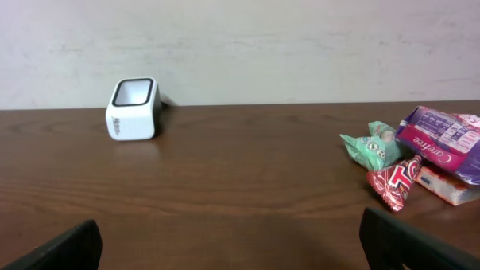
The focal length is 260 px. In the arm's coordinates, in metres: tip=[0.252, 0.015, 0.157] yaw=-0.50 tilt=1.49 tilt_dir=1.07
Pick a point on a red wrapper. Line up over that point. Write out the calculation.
Red wrapper: pixel (390, 180)
Where the gripper would land: below the picture
Offset right in the picture ≈ 0.196 m
Offset up in the picture ≈ 0.184 m
Picture right, in the arm's axes = (cos(yaw), sin(yaw)) = (cos(-0.50), sin(-0.50)) = (0.878, -0.479)
Picture up, in the arm's axes = (-sin(yaw), cos(yaw)) = (0.479, 0.878)
Move = offset right × picture right + offset up × picture up = 0.196 × (0.878, -0.479) + 0.184 × (0.479, 0.878) = (0.260, 0.068) m
New position = tip + move = (0.252, 0.015) + (0.260, 0.068) = (0.512, 0.083) m
Distance to move = √(0.260² + 0.068²) = 0.269 m
Lined up before the move (within 0.02 m)? 0.269 ≥ 0.02, so no
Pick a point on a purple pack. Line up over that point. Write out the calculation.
Purple pack: pixel (438, 134)
Where the gripper would land: below the picture
Offset right in the picture ≈ 0.256 m
Offset up in the picture ≈ 0.213 m
Picture right, in the arm's axes = (cos(yaw), sin(yaw)) = (cos(-0.50), sin(-0.50)) = (0.878, -0.479)
Picture up, in the arm's axes = (-sin(yaw), cos(yaw)) = (0.479, 0.878)
Move = offset right × picture right + offset up × picture up = 0.256 × (0.878, -0.479) + 0.213 × (0.479, 0.878) = (0.327, 0.064) m
New position = tip + move = (0.252, 0.015) + (0.327, 0.064) = (0.579, 0.079) m
Distance to move = √(0.327² + 0.064²) = 0.333 m
Lined up before the move (within 0.02 m)? 0.333 ≥ 0.02, so no
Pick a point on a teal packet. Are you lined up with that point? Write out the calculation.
Teal packet: pixel (374, 150)
Where the gripper would land: below the picture
Offset right in the picture ≈ 0.209 m
Offset up in the picture ≈ 0.251 m
Picture right, in the arm's axes = (cos(yaw), sin(yaw)) = (cos(-0.50), sin(-0.50)) = (0.878, -0.479)
Picture up, in the arm's axes = (-sin(yaw), cos(yaw)) = (0.479, 0.878)
Move = offset right × picture right + offset up × picture up = 0.209 × (0.878, -0.479) + 0.251 × (0.479, 0.878) = (0.304, 0.120) m
New position = tip + move = (0.252, 0.015) + (0.304, 0.120) = (0.556, 0.135) m
Distance to move = √(0.304² + 0.120²) = 0.327 m
Lined up (within 0.02 m)? 0.327 ≥ 0.02, so no
